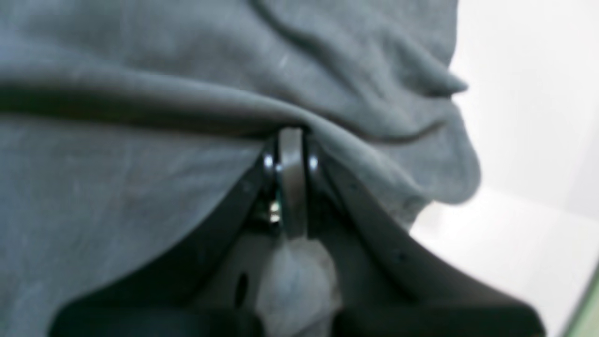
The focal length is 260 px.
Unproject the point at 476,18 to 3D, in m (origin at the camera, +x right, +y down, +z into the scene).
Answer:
(0.088, -0.076, 0.128)

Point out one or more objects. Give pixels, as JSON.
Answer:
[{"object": "t-shirt", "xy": [141, 188]}]

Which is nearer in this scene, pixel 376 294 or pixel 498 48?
pixel 376 294

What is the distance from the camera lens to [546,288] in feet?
0.59

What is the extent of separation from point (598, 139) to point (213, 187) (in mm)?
253

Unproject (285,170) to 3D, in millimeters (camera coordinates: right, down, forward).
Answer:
(-5, 0, 91)

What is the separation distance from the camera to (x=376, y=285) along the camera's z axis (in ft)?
0.19

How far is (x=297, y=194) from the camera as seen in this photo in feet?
0.31

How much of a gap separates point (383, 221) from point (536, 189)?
158mm

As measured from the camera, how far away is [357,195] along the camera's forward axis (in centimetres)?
7.8

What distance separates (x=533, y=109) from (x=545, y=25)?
0.154 feet

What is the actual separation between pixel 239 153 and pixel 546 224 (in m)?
0.20

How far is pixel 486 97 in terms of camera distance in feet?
0.45

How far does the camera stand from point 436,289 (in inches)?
1.92

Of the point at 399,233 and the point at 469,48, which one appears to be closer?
the point at 399,233

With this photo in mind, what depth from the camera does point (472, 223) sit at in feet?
0.49

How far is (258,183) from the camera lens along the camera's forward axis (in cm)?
8.4

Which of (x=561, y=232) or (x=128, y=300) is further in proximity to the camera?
(x=561, y=232)
